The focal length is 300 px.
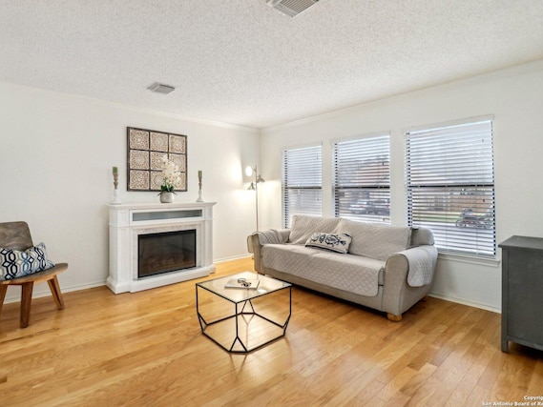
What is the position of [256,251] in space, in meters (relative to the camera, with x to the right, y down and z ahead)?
(-0.23, 0.69, 4.31)

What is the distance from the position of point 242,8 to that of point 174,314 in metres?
2.80

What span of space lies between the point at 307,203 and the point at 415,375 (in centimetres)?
324

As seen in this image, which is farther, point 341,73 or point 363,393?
point 341,73

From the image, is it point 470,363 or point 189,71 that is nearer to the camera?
point 470,363

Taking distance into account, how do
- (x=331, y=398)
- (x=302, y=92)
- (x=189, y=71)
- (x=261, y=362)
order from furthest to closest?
(x=302, y=92) → (x=189, y=71) → (x=261, y=362) → (x=331, y=398)

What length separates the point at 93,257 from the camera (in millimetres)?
3849

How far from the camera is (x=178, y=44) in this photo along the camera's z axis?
2.45 meters

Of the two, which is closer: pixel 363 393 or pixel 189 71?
pixel 363 393

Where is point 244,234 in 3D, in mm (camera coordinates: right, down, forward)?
(-512, 593, 5588)

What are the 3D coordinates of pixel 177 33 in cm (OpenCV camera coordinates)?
(-74, -133, 229)

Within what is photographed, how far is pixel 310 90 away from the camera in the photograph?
362 centimetres

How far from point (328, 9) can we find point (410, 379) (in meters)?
2.56

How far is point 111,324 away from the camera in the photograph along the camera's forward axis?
109 inches

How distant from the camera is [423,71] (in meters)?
3.13

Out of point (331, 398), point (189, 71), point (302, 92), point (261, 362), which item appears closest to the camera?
point (331, 398)

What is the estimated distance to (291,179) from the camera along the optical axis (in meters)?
5.34

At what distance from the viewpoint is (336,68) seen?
3.00 m

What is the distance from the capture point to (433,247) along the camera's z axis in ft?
11.3

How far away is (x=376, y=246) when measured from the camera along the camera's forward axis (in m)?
3.60

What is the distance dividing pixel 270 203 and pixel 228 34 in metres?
3.62

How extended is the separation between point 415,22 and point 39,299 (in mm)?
4629

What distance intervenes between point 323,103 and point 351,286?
247 cm
